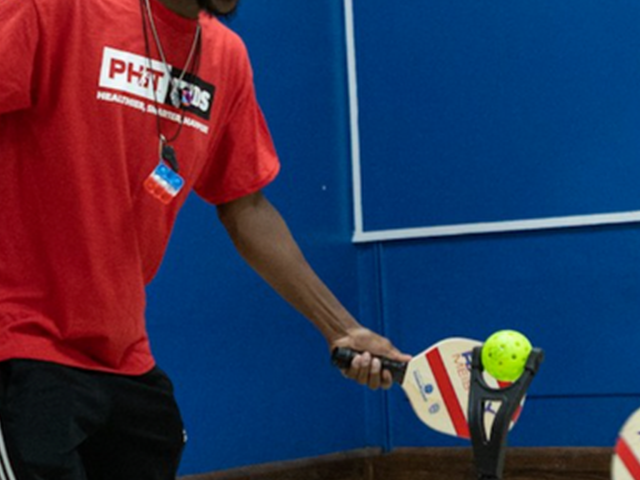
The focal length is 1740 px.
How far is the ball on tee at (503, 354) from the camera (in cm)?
327.1
